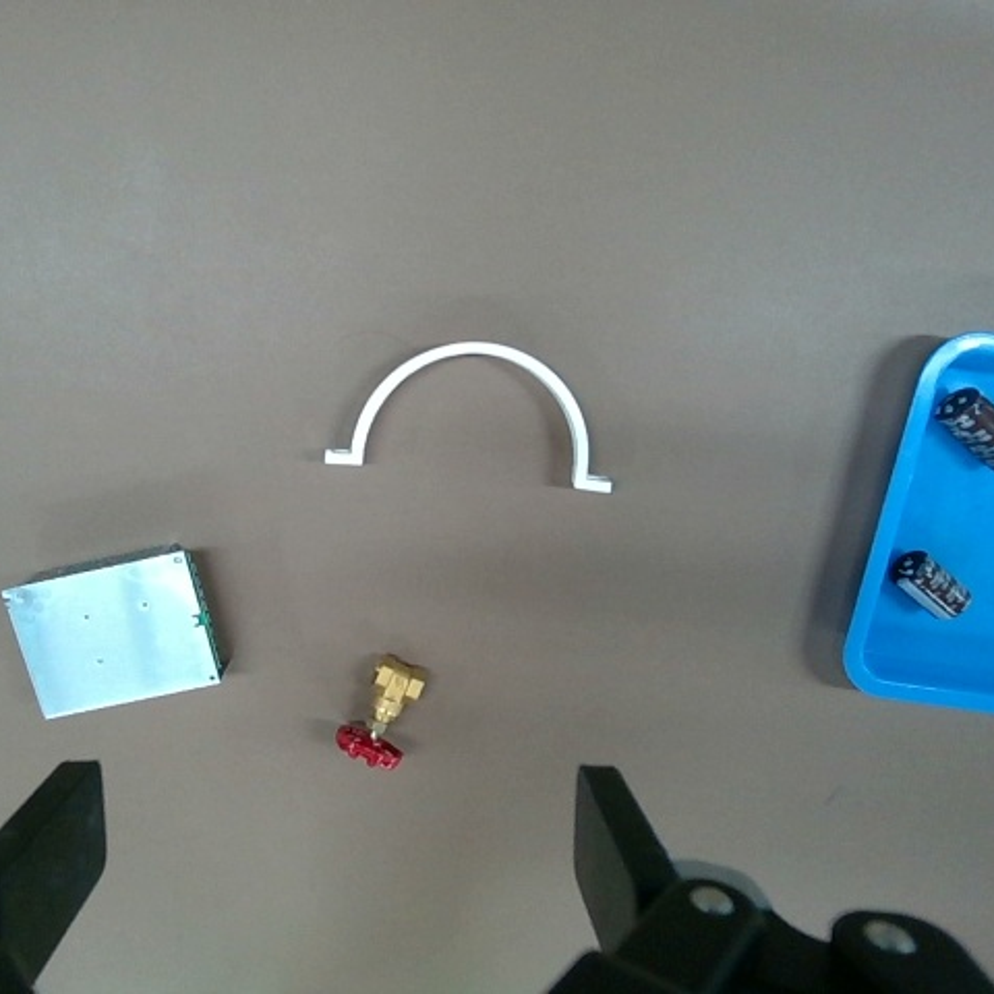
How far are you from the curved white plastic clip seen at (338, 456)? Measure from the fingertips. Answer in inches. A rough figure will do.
15
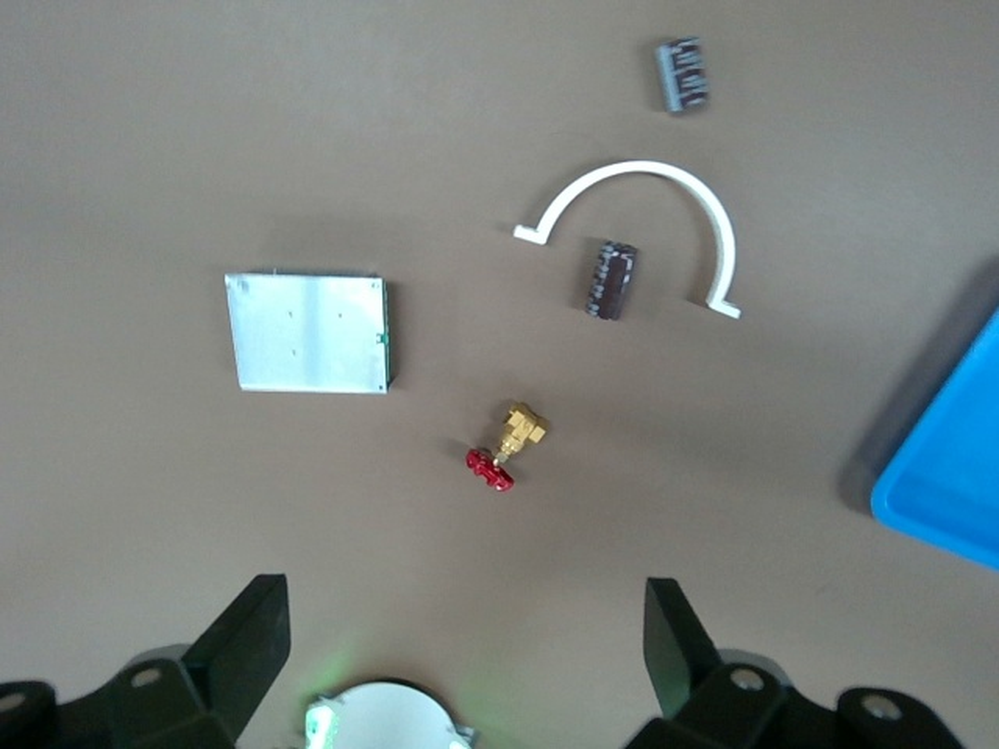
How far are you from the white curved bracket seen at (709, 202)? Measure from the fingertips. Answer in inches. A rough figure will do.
16
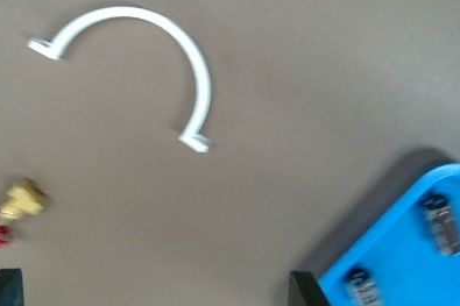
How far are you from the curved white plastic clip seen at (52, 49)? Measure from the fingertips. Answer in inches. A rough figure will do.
13
